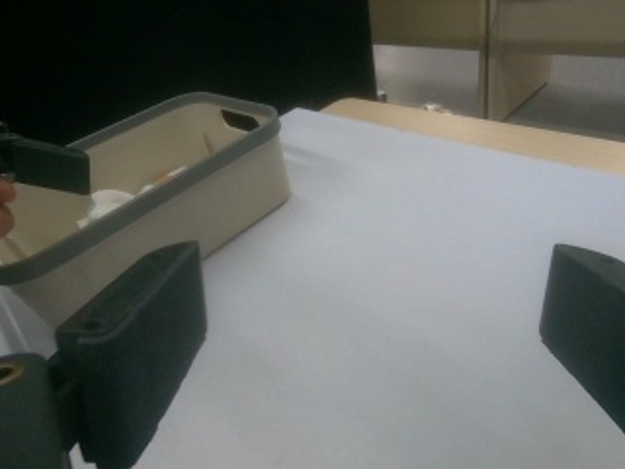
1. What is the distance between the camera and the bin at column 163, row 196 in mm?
Roughly 335 millimetres.
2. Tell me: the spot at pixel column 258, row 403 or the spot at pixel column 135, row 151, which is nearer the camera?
The spot at pixel column 258, row 403.
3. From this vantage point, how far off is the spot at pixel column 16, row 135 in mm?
Roughly 243 millimetres.
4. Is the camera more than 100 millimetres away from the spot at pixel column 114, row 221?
Yes.
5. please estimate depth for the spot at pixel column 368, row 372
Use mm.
Roughly 263 millimetres.
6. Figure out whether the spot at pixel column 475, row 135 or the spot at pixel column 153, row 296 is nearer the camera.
The spot at pixel column 153, row 296.
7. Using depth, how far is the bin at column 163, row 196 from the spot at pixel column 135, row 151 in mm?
Roughly 193 millimetres.
